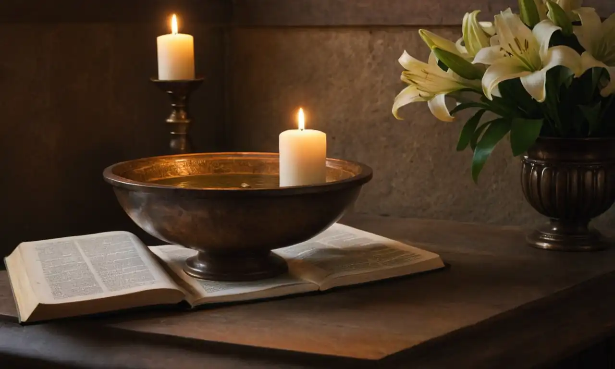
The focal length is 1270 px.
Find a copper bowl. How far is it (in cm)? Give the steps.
Location: (232, 208)
Opposite edges: (118, 200), (343, 211)
Apparent span = sqrt((343 - 118)**2 + (211 - 200)**2) = 225 px
Physical span ~ 27.2 cm
Depth = focal length * physical span / apparent span = 1270 * 27.2 / 225 = 153.5 cm
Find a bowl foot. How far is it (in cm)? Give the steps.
Location: (235, 265)
Opposite edges: (184, 267), (286, 265)
Apparent span = sqrt((286 - 184)**2 + (267 - 265)**2) = 102 px
Physical span ~ 12.7 cm
Depth = focal length * physical span / apparent span = 1270 * 12.7 / 102 = 158.1 cm
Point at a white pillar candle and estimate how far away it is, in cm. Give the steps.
Location: (302, 155)
Opposite edges: (301, 185), (302, 109)
Apparent span = sqrt((302 - 301)**2 + (185 - 109)**2) = 76 px
Physical span ~ 9.3 cm
Depth = focal length * physical span / apparent span = 1270 * 9.3 / 76 = 155.4 cm
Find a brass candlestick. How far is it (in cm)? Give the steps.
Location: (179, 112)
Opposite edges: (178, 80), (180, 153)
Apparent span = sqrt((180 - 178)**2 + (153 - 80)**2) = 73 px
Physical span ~ 11.5 cm
Depth = focal length * physical span / apparent span = 1270 * 11.5 / 73 = 200.1 cm
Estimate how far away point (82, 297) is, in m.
1.459
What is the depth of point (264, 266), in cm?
158.6
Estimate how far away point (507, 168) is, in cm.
206.7
